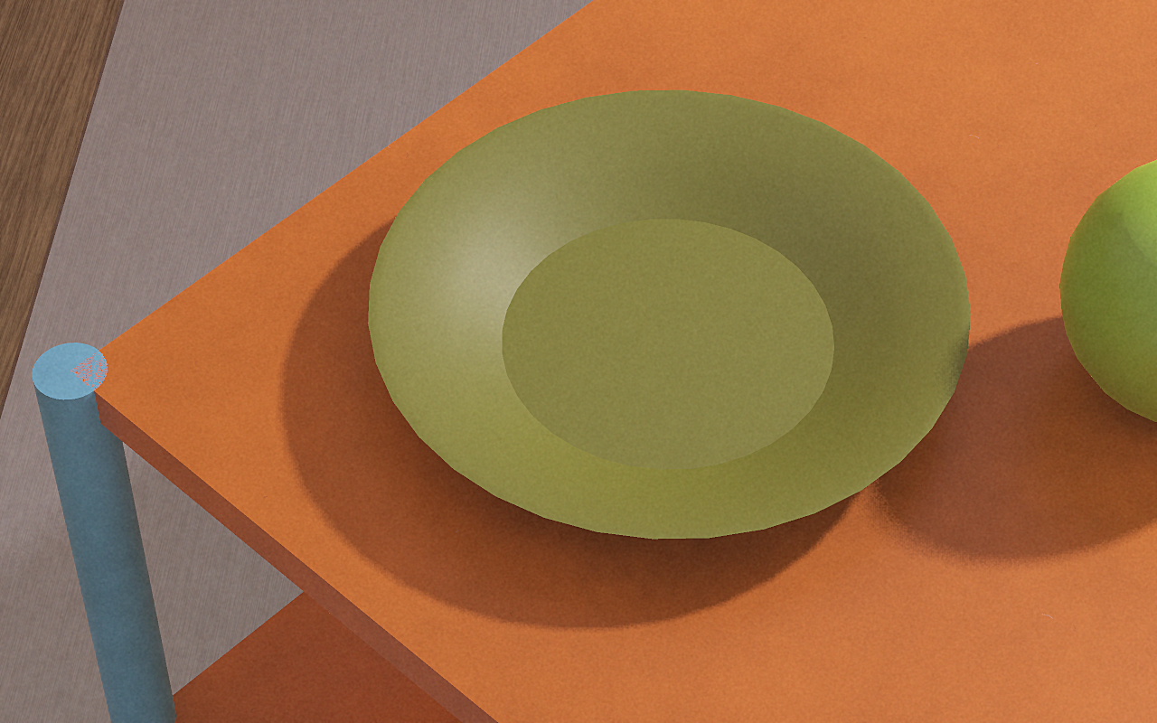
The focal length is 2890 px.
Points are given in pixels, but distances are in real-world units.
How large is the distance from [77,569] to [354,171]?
0.14m

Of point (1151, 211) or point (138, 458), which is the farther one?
point (138, 458)

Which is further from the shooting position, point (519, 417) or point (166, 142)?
point (166, 142)

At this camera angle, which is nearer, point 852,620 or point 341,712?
point 852,620

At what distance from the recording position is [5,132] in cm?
224.8

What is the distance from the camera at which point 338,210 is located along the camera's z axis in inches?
31.62

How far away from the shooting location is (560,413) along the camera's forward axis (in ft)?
2.46

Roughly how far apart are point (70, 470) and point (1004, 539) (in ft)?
0.82

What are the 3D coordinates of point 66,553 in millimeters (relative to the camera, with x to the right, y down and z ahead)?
(-168, 63, 948)

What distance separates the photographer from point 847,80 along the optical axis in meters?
0.84

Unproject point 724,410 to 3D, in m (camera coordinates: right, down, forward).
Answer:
(0.038, 0.013, 0.750)

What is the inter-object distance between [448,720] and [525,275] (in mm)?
174

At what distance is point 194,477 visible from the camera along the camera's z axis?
2.441 feet

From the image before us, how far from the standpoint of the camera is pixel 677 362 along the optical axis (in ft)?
2.50

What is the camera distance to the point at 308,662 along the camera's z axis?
0.90 meters

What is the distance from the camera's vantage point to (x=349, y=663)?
0.90 m

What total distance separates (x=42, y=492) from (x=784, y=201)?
306mm
